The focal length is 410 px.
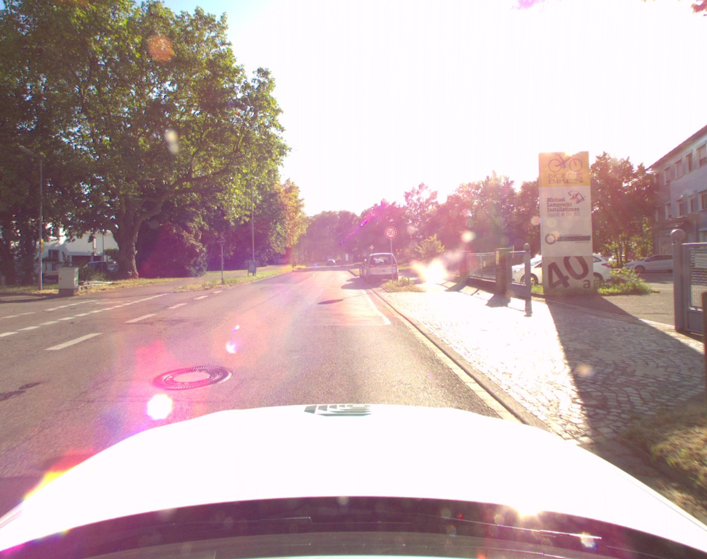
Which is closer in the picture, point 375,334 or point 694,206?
point 375,334

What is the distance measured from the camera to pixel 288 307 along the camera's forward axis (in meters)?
12.1

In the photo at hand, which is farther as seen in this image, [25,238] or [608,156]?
[608,156]

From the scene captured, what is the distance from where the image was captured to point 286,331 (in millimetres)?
8181

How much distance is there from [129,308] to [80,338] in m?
5.15

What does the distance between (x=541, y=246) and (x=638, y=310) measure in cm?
537

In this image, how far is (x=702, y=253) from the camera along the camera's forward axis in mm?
7013

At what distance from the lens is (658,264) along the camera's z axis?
33056 mm

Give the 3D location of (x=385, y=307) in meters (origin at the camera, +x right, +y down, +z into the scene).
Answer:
(0.89, 0.78, 12.23)

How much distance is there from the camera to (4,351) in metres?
6.70

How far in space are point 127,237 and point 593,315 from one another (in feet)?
93.4

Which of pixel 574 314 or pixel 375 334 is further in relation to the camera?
pixel 574 314

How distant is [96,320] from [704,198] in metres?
41.8

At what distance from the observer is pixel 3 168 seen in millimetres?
18031

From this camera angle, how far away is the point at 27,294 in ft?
61.1

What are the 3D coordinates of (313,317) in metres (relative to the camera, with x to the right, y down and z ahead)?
(-1.03, 0.90, 10.10)

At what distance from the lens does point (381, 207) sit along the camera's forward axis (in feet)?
252

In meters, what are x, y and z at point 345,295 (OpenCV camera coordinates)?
(-0.35, 0.58, 15.59)

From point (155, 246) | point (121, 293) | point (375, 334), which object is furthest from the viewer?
point (155, 246)

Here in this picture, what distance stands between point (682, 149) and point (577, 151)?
3055cm

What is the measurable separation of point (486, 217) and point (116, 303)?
149ft

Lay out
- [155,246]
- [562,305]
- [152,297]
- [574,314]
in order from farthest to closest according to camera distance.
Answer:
[155,246] > [152,297] > [562,305] > [574,314]

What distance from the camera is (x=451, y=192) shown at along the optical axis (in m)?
54.8
